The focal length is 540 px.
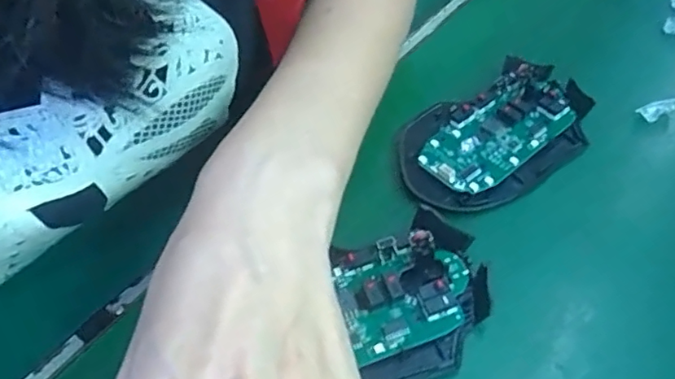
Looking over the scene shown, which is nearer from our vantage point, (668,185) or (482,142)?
(482,142)

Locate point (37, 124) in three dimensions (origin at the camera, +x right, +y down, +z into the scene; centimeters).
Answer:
(-10.1, -2.3, 19.5)

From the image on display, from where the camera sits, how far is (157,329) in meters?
0.158

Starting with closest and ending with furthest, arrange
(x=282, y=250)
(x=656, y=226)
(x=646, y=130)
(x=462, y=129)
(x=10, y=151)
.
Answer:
(x=282, y=250), (x=10, y=151), (x=462, y=129), (x=646, y=130), (x=656, y=226)

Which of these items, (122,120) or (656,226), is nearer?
(122,120)

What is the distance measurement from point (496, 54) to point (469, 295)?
420 millimetres

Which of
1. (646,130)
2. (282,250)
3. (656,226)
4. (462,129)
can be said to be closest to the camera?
(282,250)

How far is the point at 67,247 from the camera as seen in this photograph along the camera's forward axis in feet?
0.839

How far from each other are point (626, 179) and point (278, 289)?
427 mm

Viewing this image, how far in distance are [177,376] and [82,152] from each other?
0.094 meters

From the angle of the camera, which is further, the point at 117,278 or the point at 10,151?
the point at 117,278

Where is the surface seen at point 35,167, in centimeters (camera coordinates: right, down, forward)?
(-10.5, -0.8, 20.1)

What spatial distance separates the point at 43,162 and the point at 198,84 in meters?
0.060

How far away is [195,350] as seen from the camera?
0.503ft

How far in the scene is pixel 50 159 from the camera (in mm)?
201

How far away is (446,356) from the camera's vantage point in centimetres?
20.8

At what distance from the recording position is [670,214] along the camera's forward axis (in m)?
0.463

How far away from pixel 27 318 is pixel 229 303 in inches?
5.50

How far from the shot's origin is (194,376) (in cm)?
15.0

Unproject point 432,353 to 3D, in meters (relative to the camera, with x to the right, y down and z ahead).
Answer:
(0.038, 0.064, 0.210)

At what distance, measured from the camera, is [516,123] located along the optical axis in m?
0.275

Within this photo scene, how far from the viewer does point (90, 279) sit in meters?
0.256
